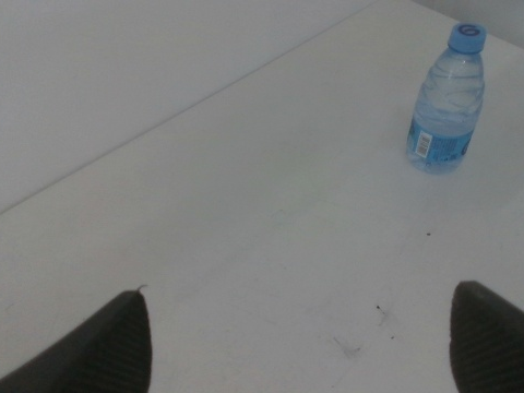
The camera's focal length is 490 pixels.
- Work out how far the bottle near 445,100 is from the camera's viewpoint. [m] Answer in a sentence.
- The distance between the lens and the bottle near 445,100 is 0.491 m.
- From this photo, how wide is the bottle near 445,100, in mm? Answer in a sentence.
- The bottle near 445,100 is approximately 64 mm in width.
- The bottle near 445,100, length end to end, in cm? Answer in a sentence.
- In the real world, the longest dimension of the bottle near 445,100 is about 16.5 cm.
